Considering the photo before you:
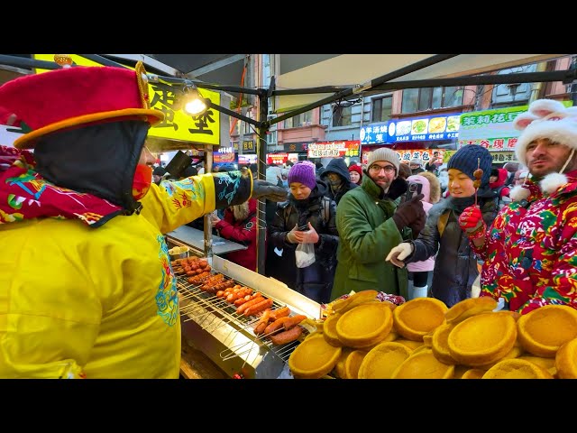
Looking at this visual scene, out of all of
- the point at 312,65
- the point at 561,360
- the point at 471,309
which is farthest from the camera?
the point at 312,65

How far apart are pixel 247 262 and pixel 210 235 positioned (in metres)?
1.07

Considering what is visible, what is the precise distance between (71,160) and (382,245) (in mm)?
2186

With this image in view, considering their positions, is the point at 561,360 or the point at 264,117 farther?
the point at 264,117

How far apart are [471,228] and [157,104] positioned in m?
3.13

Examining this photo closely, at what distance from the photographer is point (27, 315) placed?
83 centimetres

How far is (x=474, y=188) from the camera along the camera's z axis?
2746 mm

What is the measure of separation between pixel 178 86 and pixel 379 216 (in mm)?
2282

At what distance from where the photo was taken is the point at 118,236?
3.53 feet

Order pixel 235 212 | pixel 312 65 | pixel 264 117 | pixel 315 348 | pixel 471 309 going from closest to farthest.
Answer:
pixel 471 309 < pixel 315 348 < pixel 312 65 < pixel 264 117 < pixel 235 212

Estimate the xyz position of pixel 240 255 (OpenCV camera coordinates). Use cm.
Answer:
(-77, 62, 467)

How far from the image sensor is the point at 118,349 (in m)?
1.12

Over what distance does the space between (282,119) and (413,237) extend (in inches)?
73.2

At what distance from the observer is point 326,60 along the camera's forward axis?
105 inches

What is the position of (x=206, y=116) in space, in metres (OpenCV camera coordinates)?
(-0.98, -1.19, 3.49)

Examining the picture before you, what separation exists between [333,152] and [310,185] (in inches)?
697

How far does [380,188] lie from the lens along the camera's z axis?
9.20ft

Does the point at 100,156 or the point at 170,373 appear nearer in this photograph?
the point at 100,156

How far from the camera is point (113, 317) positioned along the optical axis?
108cm

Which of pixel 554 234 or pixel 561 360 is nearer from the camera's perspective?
pixel 561 360

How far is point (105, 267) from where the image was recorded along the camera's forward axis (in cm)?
101

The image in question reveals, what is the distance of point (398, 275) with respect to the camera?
2871 mm

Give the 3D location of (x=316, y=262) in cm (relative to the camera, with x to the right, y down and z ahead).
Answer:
(35, 58, 364)
